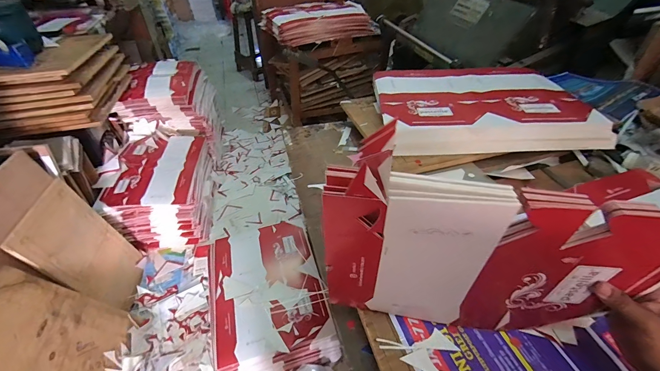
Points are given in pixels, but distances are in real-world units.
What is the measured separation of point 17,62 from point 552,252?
165.6cm

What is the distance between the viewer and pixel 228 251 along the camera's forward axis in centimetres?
124.7

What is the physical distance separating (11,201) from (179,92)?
0.91 m

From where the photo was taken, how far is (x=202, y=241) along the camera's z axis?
4.989 feet

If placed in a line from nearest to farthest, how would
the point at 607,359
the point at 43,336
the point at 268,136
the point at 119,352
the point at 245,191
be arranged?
the point at 607,359 → the point at 43,336 → the point at 119,352 → the point at 245,191 → the point at 268,136

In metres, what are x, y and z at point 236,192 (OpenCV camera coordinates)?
(-0.571, 0.041, 1.822)

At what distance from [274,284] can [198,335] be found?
0.37m

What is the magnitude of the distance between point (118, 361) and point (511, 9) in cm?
207.7

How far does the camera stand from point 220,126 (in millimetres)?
2211

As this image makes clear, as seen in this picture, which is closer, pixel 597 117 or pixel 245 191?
pixel 597 117

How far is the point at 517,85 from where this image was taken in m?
0.87

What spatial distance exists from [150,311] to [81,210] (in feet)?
1.62

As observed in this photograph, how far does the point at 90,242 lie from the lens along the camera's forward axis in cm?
115.8

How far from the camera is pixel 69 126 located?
124.8 cm

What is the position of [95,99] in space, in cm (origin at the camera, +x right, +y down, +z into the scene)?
(-98.5, -36.0, 124.5)

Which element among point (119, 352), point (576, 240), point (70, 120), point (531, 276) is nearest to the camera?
point (576, 240)

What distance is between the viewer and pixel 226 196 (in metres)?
1.79

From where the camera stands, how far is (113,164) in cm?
148.3

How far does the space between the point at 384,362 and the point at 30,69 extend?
155.3 cm

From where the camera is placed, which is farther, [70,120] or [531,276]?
[70,120]

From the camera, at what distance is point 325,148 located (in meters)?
0.91

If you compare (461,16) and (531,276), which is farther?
(461,16)

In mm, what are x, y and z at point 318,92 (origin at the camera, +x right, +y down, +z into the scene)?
(-82, -654, 2077)
